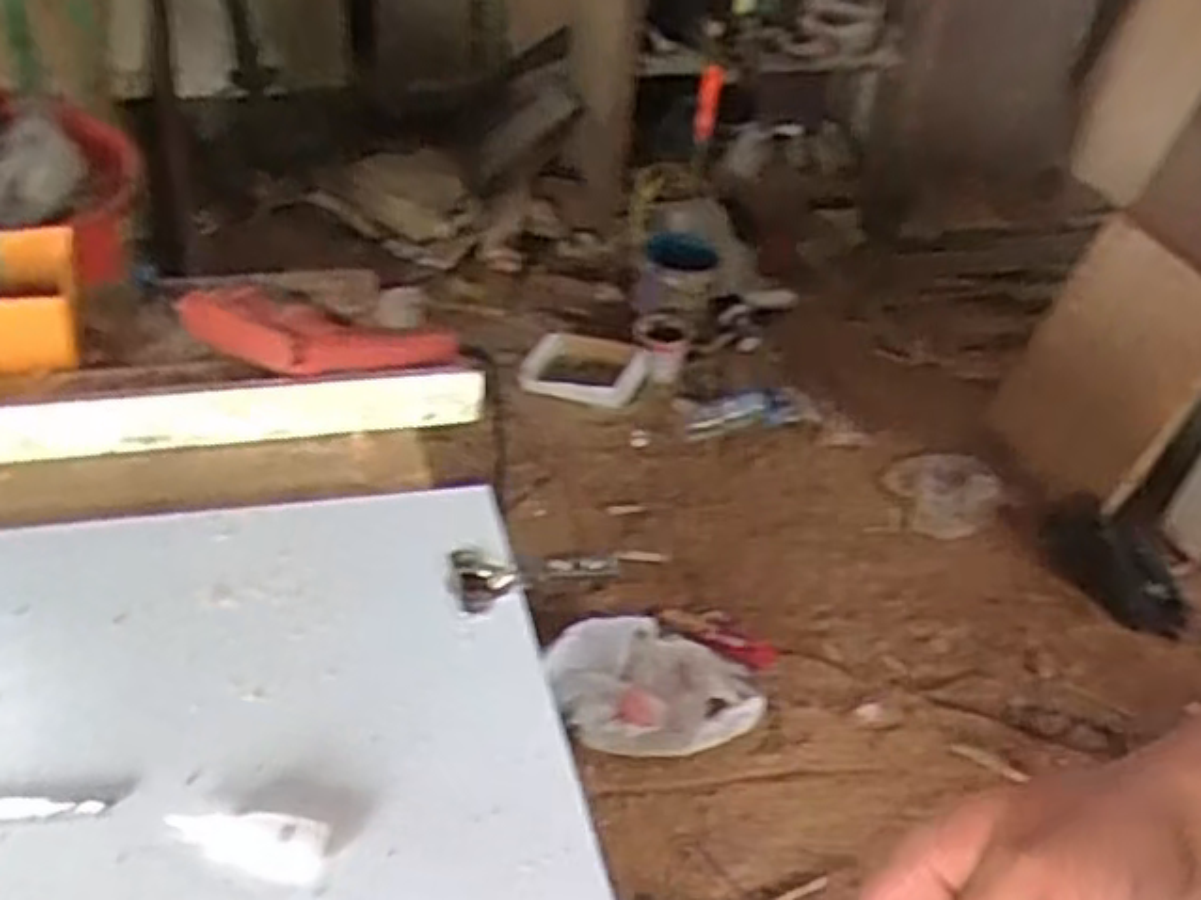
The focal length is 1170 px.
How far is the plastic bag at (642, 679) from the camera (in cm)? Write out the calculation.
Edge pixels: (551, 692), (764, 692)
True size ≈ 32.3 cm
Size in pixels = 764 - 551 = 213 px
Depth = focal length · true size / size in pixels = 1170 · 32.3 / 213 = 177.4 cm
